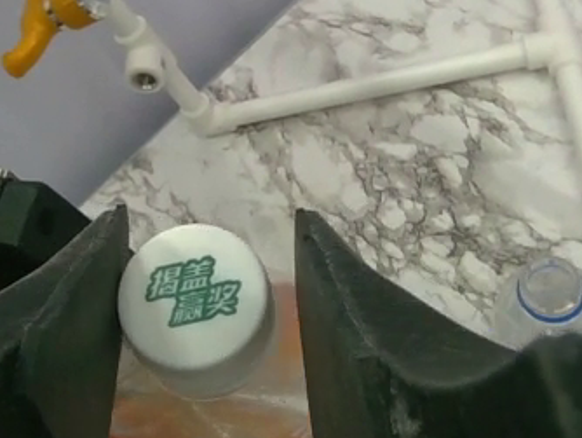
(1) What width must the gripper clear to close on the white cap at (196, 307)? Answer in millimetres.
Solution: It measures about 31 mm.
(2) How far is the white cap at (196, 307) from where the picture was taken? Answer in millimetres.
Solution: 125 mm or so.
